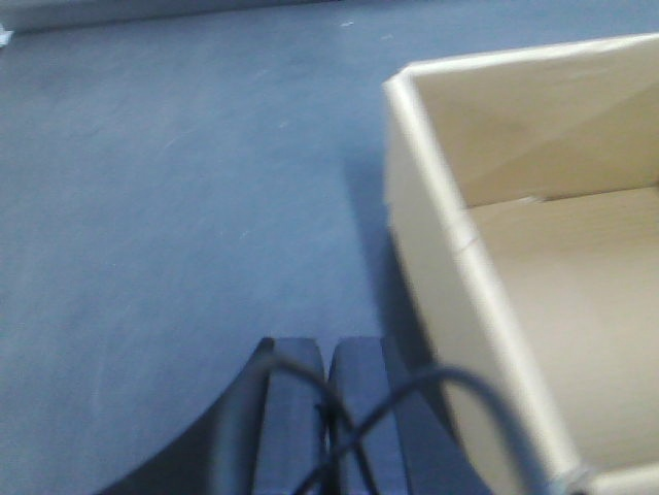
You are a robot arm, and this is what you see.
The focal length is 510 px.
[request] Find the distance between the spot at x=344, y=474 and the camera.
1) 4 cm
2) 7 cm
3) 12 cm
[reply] 2) 7 cm
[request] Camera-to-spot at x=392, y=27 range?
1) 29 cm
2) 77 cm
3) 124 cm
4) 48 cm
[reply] 2) 77 cm
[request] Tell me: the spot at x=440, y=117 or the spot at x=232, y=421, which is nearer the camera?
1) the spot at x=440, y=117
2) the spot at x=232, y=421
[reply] 2) the spot at x=232, y=421
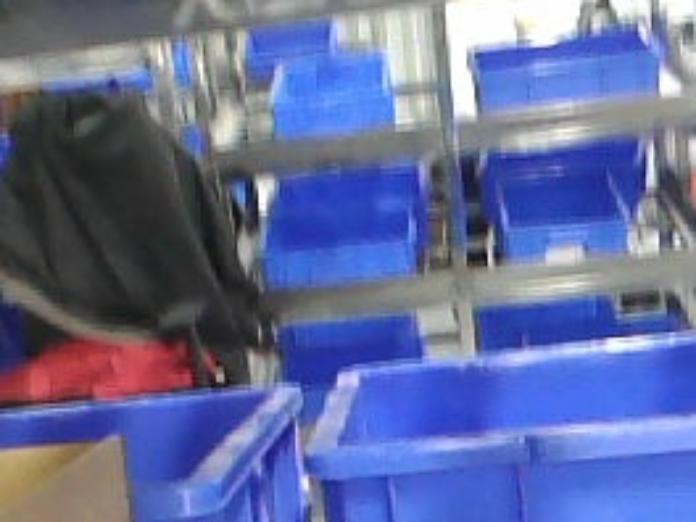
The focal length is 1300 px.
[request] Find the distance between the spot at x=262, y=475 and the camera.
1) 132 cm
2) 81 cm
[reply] 2) 81 cm
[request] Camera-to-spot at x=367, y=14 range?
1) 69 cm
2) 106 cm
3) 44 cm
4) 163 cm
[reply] 2) 106 cm
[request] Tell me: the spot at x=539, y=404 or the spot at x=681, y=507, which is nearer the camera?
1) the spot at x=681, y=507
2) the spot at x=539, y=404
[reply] 1) the spot at x=681, y=507
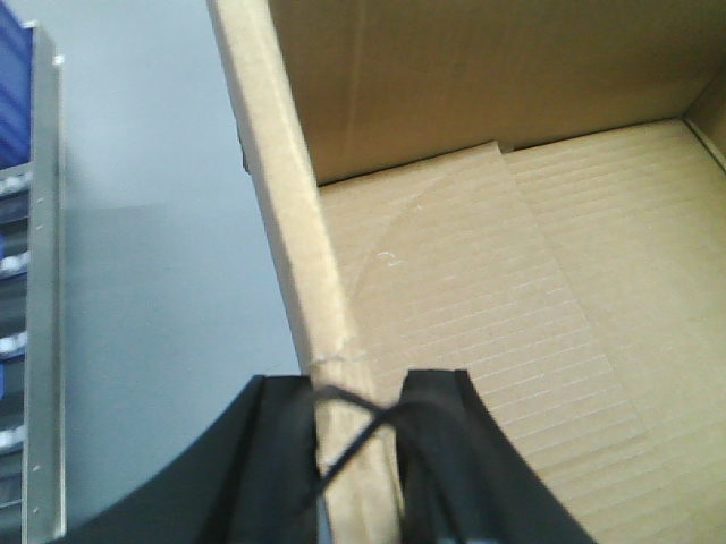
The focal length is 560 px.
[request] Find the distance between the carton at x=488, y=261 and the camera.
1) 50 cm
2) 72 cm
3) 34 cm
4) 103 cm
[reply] 3) 34 cm
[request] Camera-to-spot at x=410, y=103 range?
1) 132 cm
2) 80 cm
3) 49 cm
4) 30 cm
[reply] 4) 30 cm
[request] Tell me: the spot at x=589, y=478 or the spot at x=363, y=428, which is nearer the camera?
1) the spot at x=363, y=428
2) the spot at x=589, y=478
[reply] 1) the spot at x=363, y=428
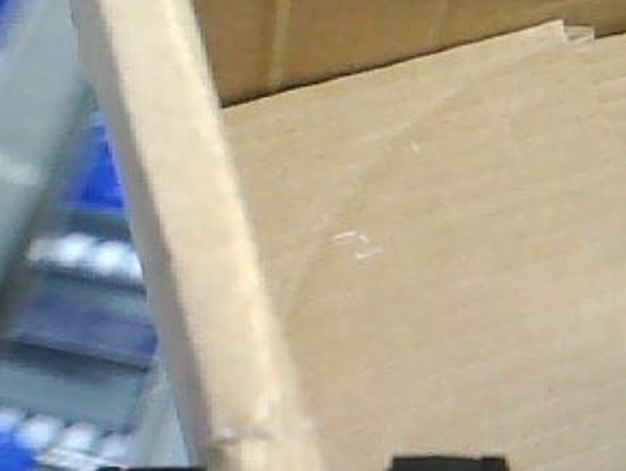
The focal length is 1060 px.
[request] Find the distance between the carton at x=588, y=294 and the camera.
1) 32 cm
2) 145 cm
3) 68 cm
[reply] 1) 32 cm
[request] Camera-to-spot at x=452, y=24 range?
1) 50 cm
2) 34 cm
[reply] 2) 34 cm
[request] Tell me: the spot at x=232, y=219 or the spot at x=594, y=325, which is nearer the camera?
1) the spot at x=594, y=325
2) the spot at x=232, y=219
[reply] 2) the spot at x=232, y=219
